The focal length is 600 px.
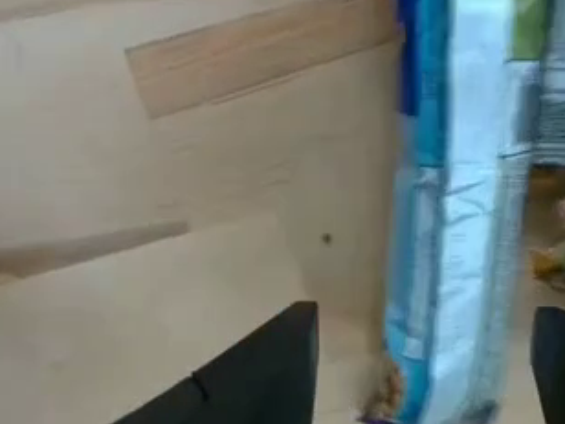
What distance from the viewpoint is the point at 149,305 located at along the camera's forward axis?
0.489ft

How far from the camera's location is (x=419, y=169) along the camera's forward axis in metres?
0.118

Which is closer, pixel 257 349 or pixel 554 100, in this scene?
pixel 257 349

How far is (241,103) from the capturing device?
13.5cm

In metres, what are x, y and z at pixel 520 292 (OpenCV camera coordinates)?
(0.061, 0.021, 0.145)

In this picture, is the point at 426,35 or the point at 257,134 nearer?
the point at 426,35

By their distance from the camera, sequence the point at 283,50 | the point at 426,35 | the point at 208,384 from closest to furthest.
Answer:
the point at 208,384
the point at 426,35
the point at 283,50

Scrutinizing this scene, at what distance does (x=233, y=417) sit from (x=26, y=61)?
9.9 centimetres

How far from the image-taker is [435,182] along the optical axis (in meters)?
0.117

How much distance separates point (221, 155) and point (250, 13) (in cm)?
3.1

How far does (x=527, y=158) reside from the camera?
0.393 feet

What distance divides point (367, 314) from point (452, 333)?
0.029m

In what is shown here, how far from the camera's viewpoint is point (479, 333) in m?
0.127

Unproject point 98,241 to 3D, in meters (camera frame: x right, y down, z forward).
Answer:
(-0.041, 0.007, 0.144)

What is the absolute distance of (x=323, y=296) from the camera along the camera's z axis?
0.485 ft

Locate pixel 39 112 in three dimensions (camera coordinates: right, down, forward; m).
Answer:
(-0.050, -0.021, 0.136)

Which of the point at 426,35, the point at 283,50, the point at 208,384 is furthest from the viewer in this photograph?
the point at 283,50

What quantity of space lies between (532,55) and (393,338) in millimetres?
68

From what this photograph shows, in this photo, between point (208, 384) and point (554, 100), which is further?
point (554, 100)

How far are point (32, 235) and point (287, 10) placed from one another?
0.250 feet

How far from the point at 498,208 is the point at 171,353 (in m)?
0.087

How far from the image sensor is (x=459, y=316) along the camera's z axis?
4.88 inches

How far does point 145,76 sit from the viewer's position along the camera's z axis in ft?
0.439
